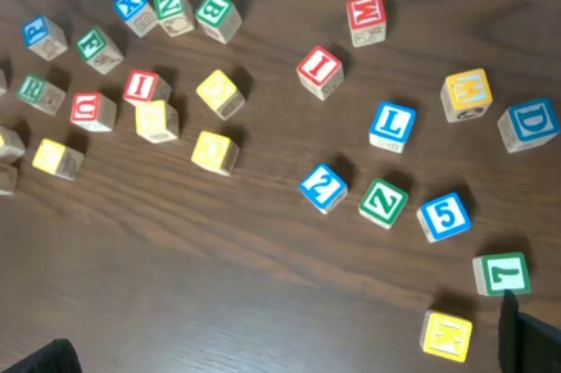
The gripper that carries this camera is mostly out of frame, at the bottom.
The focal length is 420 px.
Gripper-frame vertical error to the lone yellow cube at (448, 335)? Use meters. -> Down: 0.143 metres.
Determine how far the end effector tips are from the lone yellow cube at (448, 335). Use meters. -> 0.256 metres.
